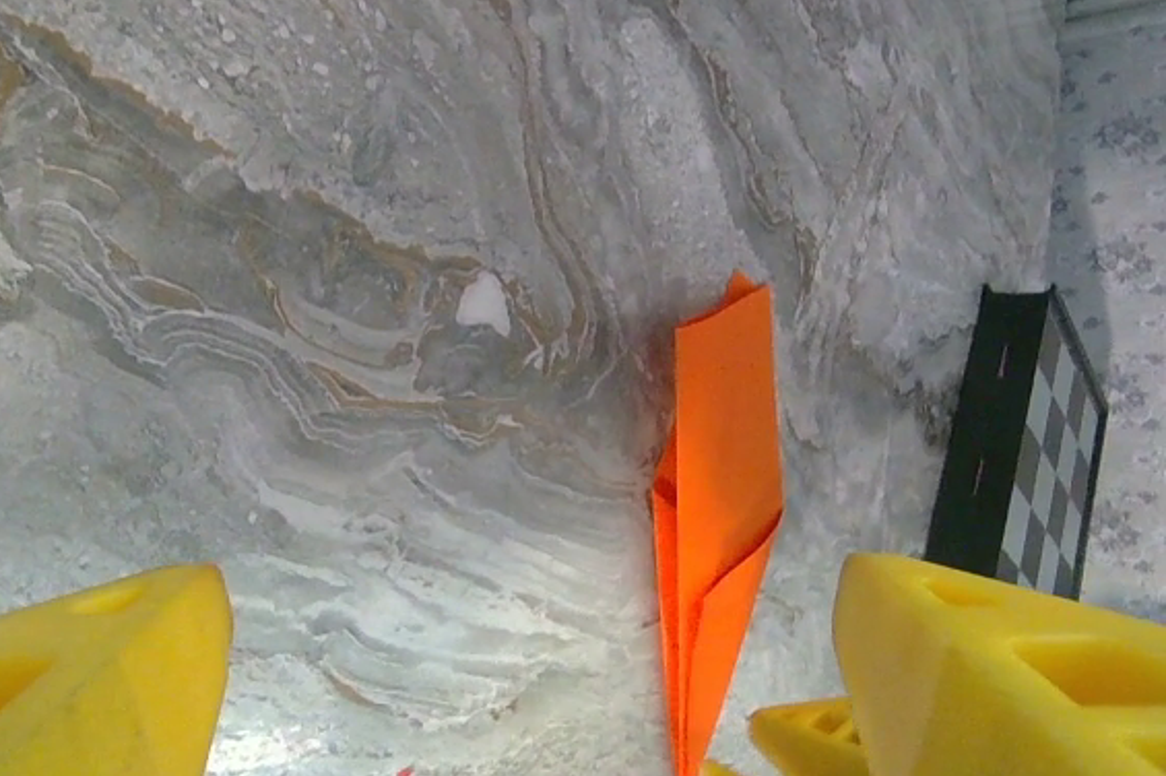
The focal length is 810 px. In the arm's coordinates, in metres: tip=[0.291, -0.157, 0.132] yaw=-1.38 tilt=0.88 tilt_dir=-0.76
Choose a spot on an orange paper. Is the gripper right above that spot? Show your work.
Orange paper: at (719, 471)
Spot straight below the gripper: (152, 463)
Gap right in the picture: about 0.210 m
Gap up in the picture: about -0.029 m
Picture right, in the arm's axes = (cos(yaw), sin(yaw)) = (cos(-1.38), sin(-1.38)) = (0.190, -0.982)
Picture up, in the arm's axes = (-sin(yaw), cos(yaw)) = (0.982, 0.190)
Move = gap right * picture right + gap up * picture up = 0.210 * (0.190, -0.982) + (-0.029) * (0.982, 0.190) = (0.011, -0.212) m
Goal = tip + move = (0.291, -0.157) + (0.011, -0.212) = (0.302, -0.369) m
Distance to move = sqrt(0.011^2 + (-0.212)^2) = 0.212 m
Lined up (within 0.02 m)? 0.212 >= 0.02, so no
